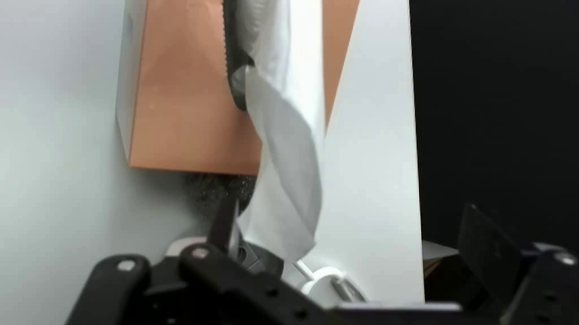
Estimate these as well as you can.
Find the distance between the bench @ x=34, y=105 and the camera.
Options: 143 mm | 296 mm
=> 296 mm
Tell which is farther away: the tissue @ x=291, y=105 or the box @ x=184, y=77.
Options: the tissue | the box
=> the box
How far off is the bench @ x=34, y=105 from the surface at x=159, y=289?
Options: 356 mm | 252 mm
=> 252 mm
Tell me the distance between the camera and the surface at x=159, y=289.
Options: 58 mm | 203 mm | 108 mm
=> 108 mm
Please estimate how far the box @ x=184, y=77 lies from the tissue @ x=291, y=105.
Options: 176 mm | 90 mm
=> 90 mm
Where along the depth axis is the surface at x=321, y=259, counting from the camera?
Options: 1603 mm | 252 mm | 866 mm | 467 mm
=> 467 mm
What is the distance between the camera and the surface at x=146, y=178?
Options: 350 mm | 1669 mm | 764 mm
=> 350 mm
